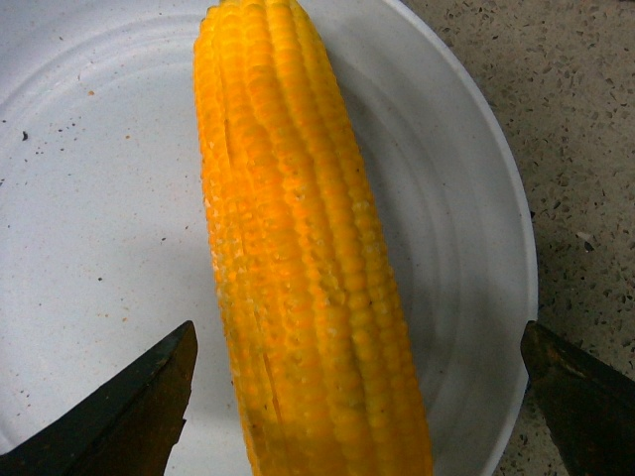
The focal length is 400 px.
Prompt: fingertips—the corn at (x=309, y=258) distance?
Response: roughly 0.022 m

